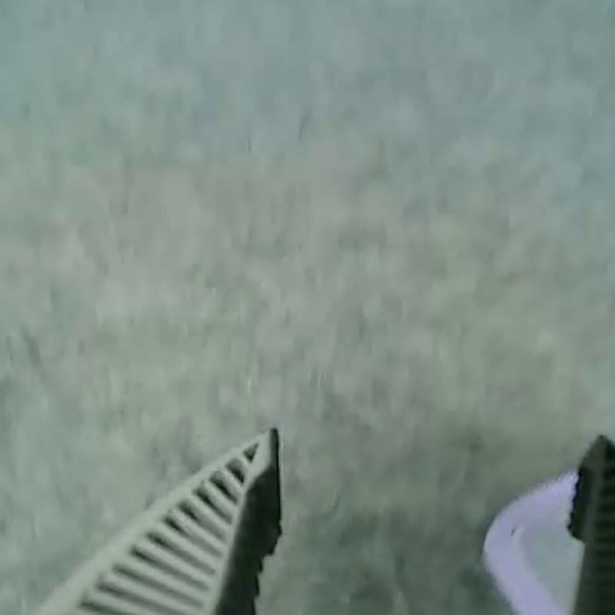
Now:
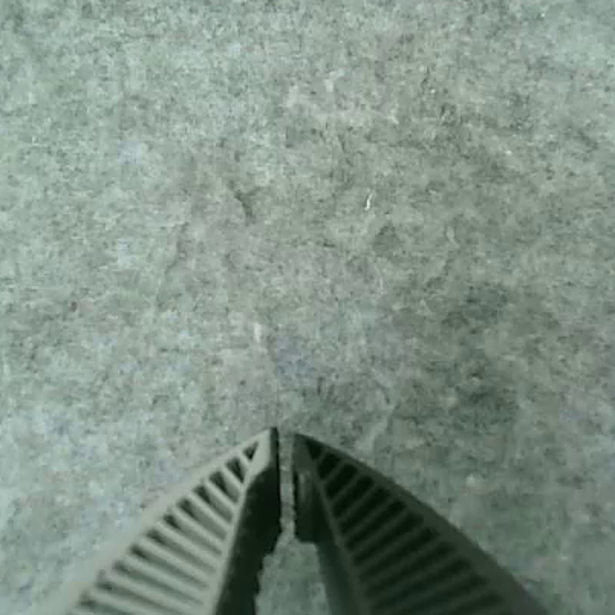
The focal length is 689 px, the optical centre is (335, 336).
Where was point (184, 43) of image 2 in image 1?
[151, 361]
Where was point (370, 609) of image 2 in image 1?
on the gripper
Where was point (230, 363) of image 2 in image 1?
hidden
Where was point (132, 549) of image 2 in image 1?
on the gripper
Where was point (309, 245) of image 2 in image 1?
hidden
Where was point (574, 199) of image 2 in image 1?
[422, 443]
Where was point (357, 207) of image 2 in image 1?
hidden
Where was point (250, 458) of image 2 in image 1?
on the gripper
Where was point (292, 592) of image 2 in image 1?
out of view
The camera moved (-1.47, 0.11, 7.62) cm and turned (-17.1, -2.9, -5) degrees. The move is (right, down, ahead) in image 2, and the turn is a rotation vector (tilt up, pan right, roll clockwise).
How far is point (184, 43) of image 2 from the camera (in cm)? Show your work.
Same point in image 1: (151, 361)
Lens distortion: small
Corrected for the turn = (151, 361) rotated by (17.1, 2.9, 5) degrees = (190, 137)
Parallax in y = 137 - 43 = 94 px
Pixels from centre = 137 - 336 = -199 px
Depth = (focal length × move down - pixels from centre × move ahead) / parallax = (689 × 0.11 - (-199) × 7.62) / 94 = (75.79 - (-1516.38)) / 94 = 1592.17 / 94 = 16.9 cm
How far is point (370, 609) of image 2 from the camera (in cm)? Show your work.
Same point in image 1: it moves with the camera, so can't triangulate
Depth by eye ≈ 8.6 cm
